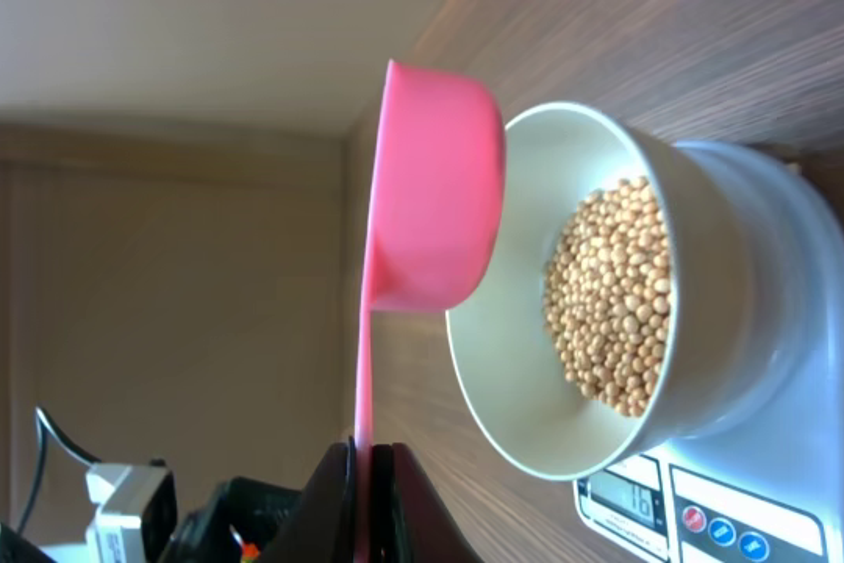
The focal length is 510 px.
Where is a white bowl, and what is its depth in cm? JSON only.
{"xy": [555, 430], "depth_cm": 25.8}
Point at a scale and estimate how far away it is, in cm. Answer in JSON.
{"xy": [743, 493], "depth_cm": 21.6}
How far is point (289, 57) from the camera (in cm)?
69.9
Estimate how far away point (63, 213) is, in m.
0.920
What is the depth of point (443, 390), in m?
0.558
